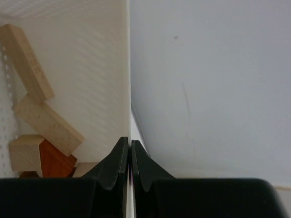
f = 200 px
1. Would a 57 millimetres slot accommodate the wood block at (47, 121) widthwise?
Yes
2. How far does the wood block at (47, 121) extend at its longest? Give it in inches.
3.2
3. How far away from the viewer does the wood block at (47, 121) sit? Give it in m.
0.225
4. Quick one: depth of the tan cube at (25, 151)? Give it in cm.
21.8
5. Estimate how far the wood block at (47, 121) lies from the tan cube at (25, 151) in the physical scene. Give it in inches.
1.5
